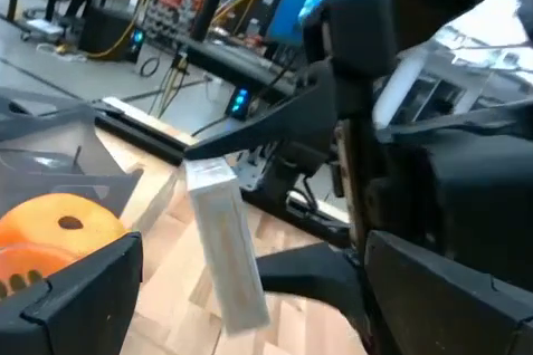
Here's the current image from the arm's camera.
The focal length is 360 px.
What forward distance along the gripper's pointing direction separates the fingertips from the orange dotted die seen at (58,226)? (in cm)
Estimated 13.9 cm.
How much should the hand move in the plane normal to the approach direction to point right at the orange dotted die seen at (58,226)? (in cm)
Move the gripper 13.1 cm left and 6.3 cm down.
